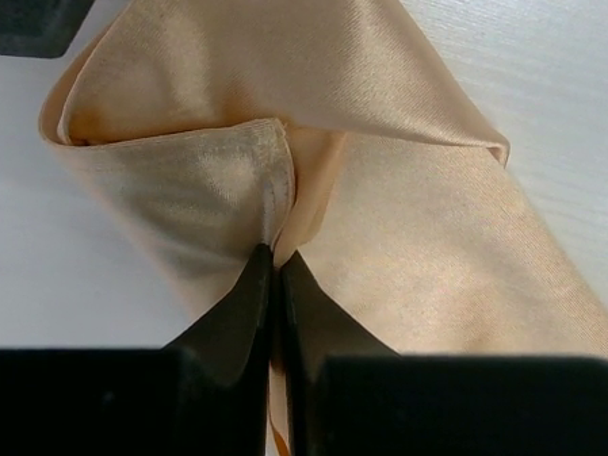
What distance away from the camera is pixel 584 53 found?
12.6 cm

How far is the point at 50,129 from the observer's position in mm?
134

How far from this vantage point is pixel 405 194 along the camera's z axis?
14.4 cm

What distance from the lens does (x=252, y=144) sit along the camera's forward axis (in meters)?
0.130

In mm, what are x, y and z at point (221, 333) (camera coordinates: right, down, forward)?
(-13, 17, 86)

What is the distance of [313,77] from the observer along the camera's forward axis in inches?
4.96

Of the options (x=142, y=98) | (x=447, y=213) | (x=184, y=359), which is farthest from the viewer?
(x=447, y=213)

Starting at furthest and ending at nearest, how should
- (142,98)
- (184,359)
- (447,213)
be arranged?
1. (447,213)
2. (142,98)
3. (184,359)

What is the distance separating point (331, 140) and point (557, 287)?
0.271 ft

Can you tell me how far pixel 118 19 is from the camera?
0.118 meters

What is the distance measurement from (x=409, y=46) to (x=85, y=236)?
0.353 ft

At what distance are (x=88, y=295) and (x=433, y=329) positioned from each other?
110mm

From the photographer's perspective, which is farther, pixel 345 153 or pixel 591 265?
pixel 591 265

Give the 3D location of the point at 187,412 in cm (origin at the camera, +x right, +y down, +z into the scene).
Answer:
(-0.8, 1.3, 3.7)

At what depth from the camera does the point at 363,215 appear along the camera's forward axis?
5.79 inches

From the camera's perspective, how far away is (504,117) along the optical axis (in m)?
0.135

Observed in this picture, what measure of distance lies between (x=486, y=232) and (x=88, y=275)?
121 mm

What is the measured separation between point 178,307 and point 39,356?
0.142 meters

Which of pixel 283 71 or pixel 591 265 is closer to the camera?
pixel 283 71

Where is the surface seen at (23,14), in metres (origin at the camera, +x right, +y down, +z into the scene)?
(-0.033, -0.025, 0.060)

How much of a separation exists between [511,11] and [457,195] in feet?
0.156

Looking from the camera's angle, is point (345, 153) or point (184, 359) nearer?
point (184, 359)

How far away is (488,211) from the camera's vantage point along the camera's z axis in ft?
0.479
